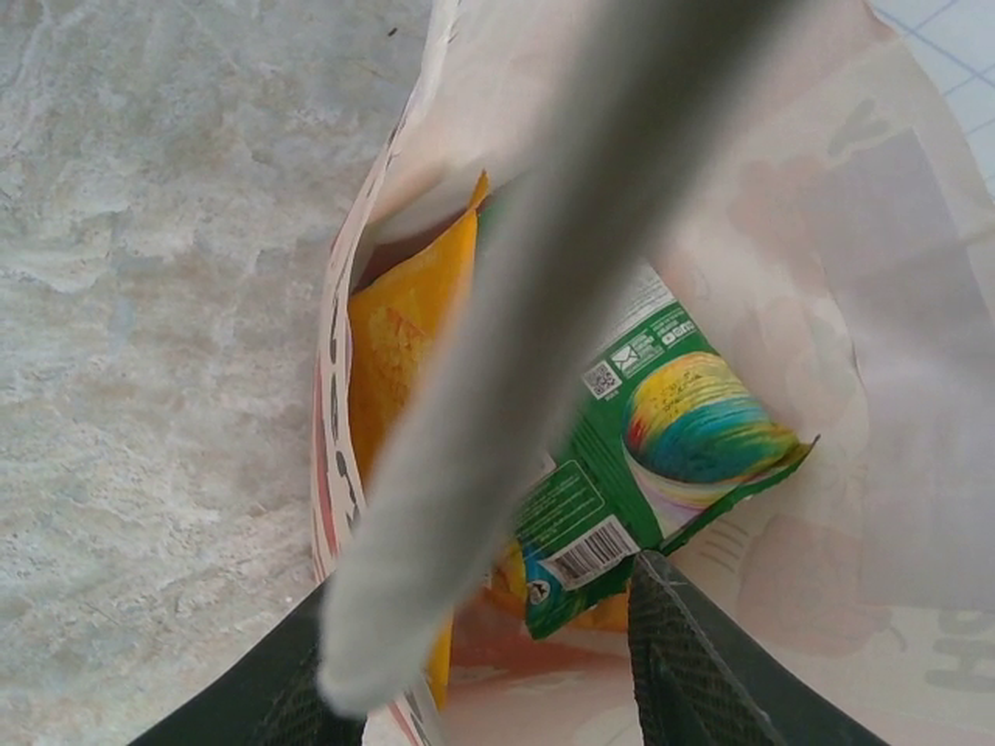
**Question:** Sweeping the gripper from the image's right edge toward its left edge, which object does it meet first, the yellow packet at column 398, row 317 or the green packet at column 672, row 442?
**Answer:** the green packet

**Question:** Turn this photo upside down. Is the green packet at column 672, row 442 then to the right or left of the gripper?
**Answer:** left

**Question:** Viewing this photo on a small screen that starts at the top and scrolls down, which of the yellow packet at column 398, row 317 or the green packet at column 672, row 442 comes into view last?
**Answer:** the green packet

